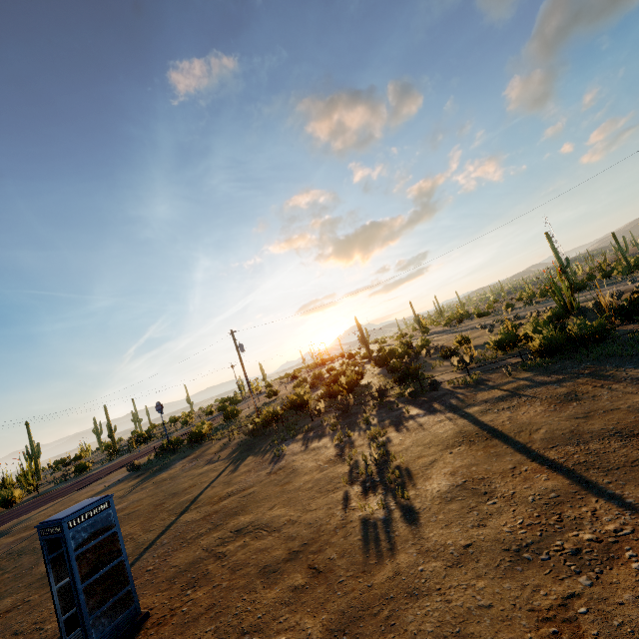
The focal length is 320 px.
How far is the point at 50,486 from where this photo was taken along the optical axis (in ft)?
118

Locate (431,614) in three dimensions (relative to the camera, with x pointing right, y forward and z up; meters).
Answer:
(1.61, 4.57, -4.22)

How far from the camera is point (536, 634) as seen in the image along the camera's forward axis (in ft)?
12.5

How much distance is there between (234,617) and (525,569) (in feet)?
16.9

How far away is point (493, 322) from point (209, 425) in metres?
38.8

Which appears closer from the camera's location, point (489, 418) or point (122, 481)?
point (489, 418)

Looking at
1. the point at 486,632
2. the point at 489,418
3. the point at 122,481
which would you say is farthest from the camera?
the point at 122,481

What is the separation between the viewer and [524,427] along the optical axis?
9.66 meters

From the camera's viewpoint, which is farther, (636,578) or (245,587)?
(245,587)

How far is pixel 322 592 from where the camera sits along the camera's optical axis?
5828mm

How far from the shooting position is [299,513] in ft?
30.3

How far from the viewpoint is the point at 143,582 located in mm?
8422

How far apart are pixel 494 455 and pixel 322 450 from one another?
25.6ft

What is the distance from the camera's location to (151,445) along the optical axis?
42906mm

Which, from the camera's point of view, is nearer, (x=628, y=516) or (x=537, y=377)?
(x=628, y=516)

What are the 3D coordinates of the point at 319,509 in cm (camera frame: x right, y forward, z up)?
(1, 903, -538)

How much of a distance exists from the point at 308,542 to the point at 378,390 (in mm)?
12911

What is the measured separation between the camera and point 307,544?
7.52 m

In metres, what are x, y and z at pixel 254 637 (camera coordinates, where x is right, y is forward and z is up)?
(-1.09, 5.34, -5.31)

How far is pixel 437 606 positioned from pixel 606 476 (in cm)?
428

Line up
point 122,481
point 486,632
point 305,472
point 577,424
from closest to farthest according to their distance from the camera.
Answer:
point 486,632, point 577,424, point 305,472, point 122,481

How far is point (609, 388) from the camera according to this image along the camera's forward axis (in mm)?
10406

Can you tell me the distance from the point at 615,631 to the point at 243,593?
6.09 m
